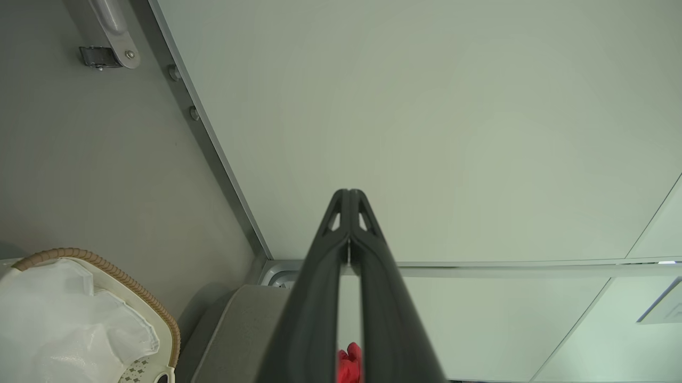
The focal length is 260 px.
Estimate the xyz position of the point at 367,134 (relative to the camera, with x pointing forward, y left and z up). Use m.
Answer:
(0.603, -0.060, 0.114)

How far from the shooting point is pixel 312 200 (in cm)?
74.3

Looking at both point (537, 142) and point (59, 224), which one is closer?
point (59, 224)

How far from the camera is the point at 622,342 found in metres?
0.941

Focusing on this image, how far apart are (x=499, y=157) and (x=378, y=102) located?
1.010ft

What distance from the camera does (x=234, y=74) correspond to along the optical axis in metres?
0.556

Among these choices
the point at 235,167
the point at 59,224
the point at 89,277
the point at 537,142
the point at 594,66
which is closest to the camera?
the point at 89,277

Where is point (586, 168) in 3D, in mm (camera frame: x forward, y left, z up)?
(569, -557, 33)

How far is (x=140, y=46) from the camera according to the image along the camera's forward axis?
533 millimetres

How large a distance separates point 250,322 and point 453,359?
3.547 ft

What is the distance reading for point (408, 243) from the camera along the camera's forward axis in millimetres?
802

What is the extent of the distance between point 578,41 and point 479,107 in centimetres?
19.0

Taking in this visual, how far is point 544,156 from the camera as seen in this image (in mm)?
568

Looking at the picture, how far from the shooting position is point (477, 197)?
0.664 metres

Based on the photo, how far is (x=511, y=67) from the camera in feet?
1.564

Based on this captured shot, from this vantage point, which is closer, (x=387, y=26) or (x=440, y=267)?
(x=387, y=26)

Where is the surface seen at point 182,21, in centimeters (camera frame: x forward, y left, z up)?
(50.3, 32.1, 32.6)

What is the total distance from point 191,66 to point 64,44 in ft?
0.684

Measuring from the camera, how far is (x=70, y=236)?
1.291 ft

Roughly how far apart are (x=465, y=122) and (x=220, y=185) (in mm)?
687

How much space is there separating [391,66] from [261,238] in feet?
2.148

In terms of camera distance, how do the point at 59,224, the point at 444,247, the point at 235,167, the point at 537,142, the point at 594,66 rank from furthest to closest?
1. the point at 444,247
2. the point at 235,167
3. the point at 537,142
4. the point at 594,66
5. the point at 59,224
